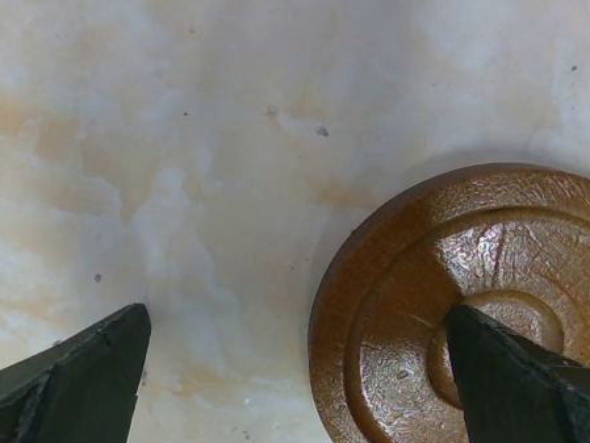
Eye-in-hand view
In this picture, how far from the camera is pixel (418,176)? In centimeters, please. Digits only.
14.2
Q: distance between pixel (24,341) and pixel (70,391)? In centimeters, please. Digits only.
6.7
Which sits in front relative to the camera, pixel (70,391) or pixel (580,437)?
pixel (580,437)
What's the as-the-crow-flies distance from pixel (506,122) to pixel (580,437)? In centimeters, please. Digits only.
8.7
